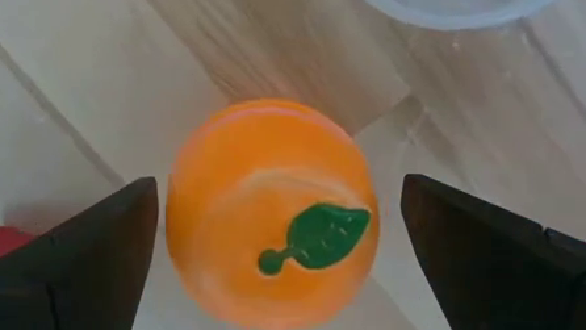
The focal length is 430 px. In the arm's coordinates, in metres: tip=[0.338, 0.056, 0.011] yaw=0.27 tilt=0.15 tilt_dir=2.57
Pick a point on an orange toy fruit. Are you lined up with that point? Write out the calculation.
Orange toy fruit: pixel (270, 212)
Where the gripper would land: (282, 191)
Error right in the picture ≈ -0.003 m
Error up in the picture ≈ 0.005 m (as if seen from straight overhead; perspective puts the point's pixel below the landing spot)
Picture right, in the arm's axes = (cos(yaw), sin(yaw)) = (cos(0.27), sin(0.27)) = (0.964, 0.267)
Picture up, in the arm's axes = (-sin(yaw), cos(yaw)) = (-0.267, 0.964)
Move = error right · picture right + error up · picture up = -0.003 · (0.964, 0.267) + 0.005 · (-0.267, 0.964) = (-0.004, 0.004) m
Goal = tip + move = (0.338, 0.056) + (-0.004, 0.004) = (0.334, 0.060) m
Distance to move = √((-0.004)² + 0.004²) = 0.006 m
Lined up (within 0.02 m)? 0.006 < 0.02, so yes
